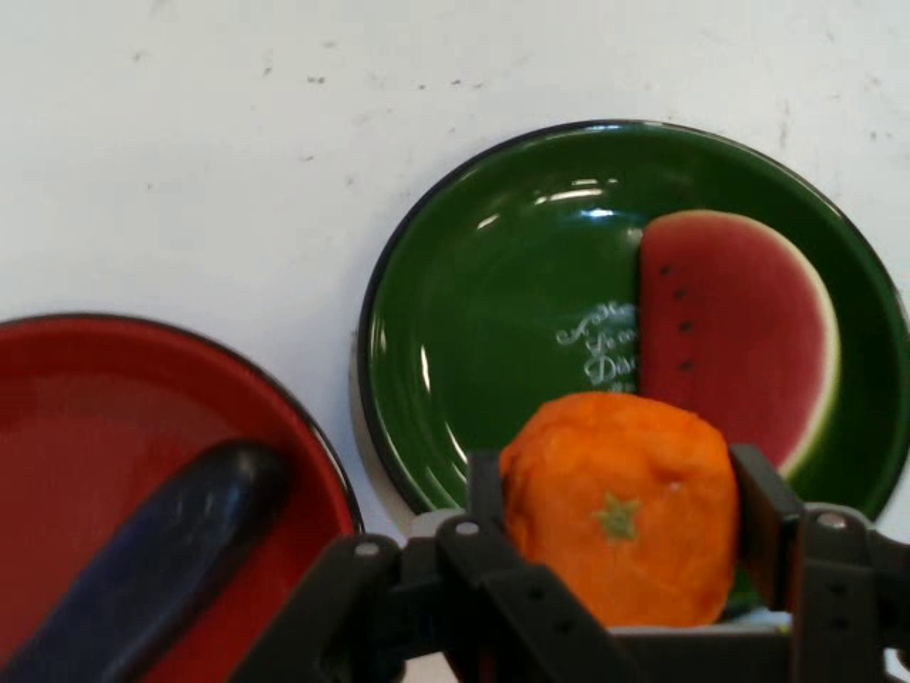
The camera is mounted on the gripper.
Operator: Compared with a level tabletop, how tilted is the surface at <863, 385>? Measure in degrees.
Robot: 31°.
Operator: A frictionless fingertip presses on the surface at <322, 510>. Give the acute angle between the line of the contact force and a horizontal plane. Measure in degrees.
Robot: 40°.
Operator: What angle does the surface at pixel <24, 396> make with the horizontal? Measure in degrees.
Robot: 37°.
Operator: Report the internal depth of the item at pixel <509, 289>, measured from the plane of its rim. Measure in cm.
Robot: 3 centimeters.
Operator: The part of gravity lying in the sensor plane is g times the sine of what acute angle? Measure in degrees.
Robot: 25°.
